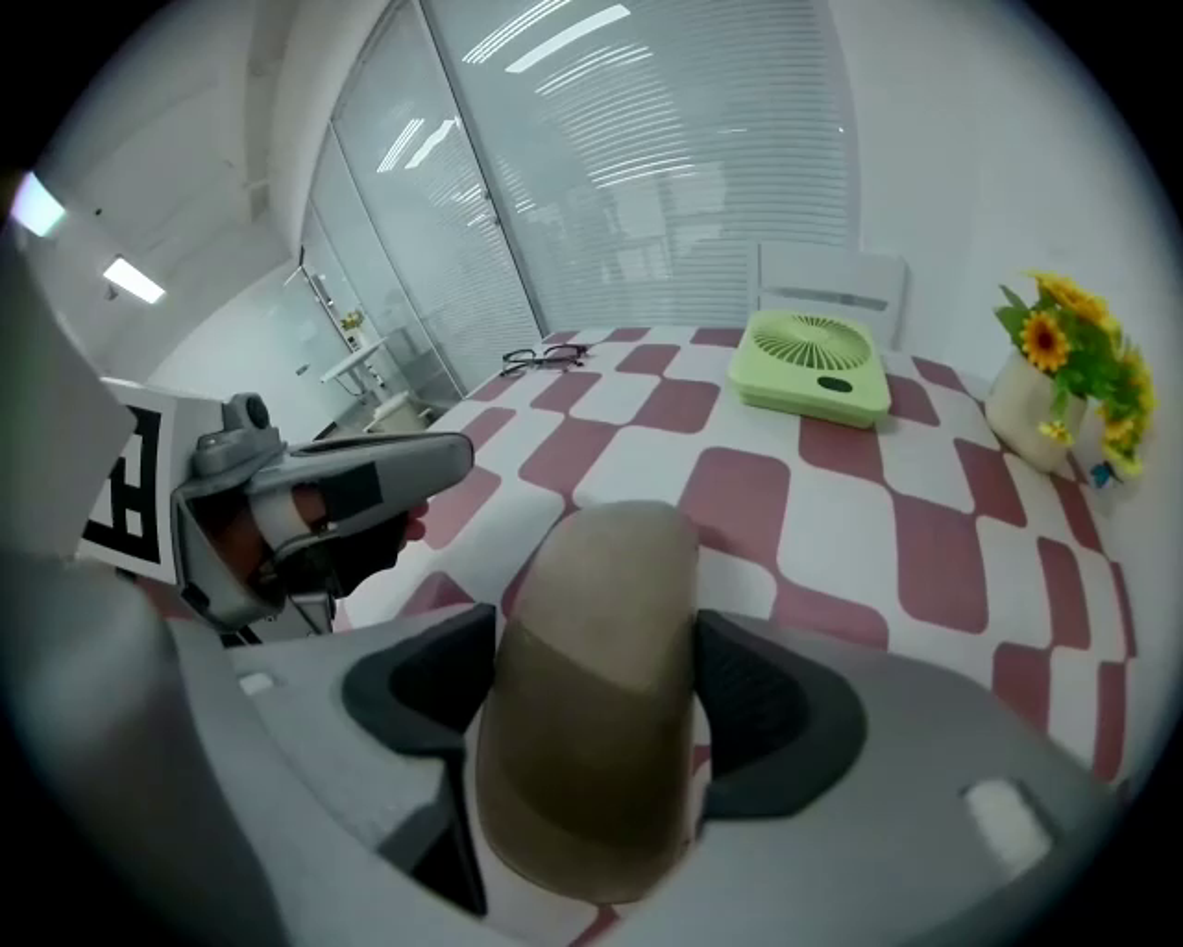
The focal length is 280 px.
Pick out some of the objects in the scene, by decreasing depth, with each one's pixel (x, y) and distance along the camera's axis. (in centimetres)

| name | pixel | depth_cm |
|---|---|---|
| white chair | [398, 415] | 170.9 |
| black eyeglasses | [559, 356] | 38.5 |
| green fan | [786, 361] | 19.8 |

